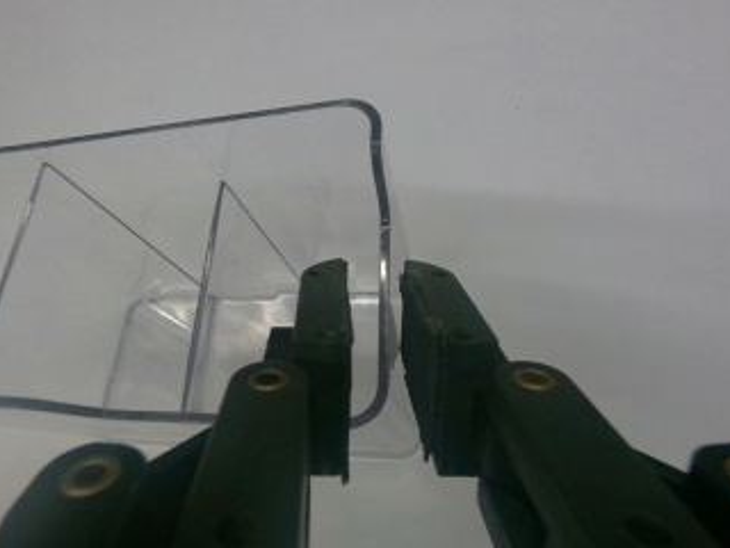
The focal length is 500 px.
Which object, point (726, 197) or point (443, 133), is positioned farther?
point (443, 133)

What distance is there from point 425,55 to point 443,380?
19.6cm

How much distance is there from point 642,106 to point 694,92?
0.019 metres

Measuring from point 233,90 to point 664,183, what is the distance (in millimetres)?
199

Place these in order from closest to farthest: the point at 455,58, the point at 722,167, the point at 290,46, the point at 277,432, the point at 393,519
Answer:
the point at 277,432 → the point at 393,519 → the point at 722,167 → the point at 455,58 → the point at 290,46

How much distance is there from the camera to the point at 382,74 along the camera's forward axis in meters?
0.235

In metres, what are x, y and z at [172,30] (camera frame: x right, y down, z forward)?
(-0.113, -0.143, 0.283)

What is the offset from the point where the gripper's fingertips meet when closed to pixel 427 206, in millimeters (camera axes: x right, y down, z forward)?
(24, -33, 88)

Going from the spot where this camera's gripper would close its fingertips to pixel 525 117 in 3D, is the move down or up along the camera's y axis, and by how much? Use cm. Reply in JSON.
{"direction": "up", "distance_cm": 7.1}

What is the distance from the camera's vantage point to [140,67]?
27.6 cm

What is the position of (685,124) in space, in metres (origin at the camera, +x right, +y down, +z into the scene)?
(0.119, -0.056, 0.193)

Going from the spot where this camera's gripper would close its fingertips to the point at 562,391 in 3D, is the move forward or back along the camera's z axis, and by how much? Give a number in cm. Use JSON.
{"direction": "back", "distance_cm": 4.2}

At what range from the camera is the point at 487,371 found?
3.02 inches

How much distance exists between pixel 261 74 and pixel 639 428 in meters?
0.225

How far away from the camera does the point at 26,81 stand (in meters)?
0.295

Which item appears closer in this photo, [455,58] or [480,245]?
[480,245]

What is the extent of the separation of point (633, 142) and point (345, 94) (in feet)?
0.404

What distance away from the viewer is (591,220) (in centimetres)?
18.6

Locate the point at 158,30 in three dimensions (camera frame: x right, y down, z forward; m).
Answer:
(-0.123, -0.145, 0.285)

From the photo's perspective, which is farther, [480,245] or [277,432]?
[480,245]

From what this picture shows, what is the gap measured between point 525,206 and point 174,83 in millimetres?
197

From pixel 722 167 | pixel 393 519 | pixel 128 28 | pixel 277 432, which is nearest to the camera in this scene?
pixel 277 432

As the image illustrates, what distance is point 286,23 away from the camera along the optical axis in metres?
0.263

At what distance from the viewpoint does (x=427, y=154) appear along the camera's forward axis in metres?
0.211

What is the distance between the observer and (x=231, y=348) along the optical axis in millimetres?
194

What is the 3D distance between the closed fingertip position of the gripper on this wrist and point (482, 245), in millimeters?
90

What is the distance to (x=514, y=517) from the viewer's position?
0.211 feet
